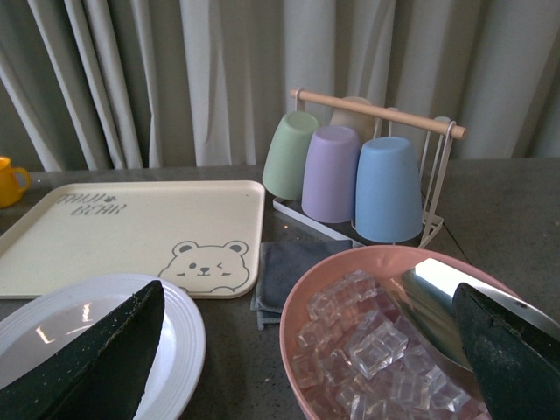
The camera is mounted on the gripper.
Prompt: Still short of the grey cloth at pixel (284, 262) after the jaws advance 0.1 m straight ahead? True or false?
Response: True.

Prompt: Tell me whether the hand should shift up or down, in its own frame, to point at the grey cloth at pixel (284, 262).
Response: Down.

